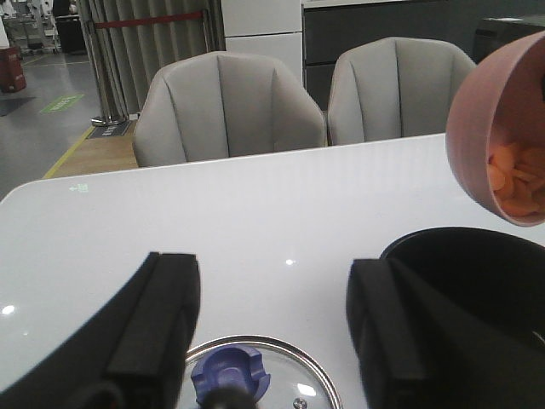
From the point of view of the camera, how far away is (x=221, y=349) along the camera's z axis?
0.339 m

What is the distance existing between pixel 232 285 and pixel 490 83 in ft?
1.157

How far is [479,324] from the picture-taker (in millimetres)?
80

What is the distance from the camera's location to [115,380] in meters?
0.068

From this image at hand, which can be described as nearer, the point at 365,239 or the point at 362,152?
the point at 365,239

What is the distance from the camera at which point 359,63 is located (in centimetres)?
115.1

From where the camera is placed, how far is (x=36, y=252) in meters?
0.592

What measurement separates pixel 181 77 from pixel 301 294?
769 millimetres

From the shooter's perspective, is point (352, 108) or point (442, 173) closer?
point (442, 173)

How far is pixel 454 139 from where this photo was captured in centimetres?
28.4

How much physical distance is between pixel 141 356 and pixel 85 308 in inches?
18.22

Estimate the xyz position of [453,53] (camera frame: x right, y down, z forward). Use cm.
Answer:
(49.6, -36.4, 115.8)

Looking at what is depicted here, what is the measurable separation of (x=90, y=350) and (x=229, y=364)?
286mm

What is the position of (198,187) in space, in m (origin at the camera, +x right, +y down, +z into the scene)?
(-0.134, 0.003, 0.752)

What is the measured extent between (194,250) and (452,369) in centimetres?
52.0

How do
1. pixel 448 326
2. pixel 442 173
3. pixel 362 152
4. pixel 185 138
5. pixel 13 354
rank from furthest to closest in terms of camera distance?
pixel 185 138 → pixel 362 152 → pixel 442 173 → pixel 13 354 → pixel 448 326

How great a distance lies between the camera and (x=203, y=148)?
3.669ft

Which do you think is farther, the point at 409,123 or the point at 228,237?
the point at 409,123

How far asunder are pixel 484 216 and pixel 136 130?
759 mm

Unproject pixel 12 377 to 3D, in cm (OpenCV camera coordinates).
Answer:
(-24.8, 18.2, 39.9)

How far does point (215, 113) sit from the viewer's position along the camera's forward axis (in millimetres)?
1121

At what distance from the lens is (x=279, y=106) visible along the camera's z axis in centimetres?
109.5

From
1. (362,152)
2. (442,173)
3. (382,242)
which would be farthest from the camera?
(362,152)
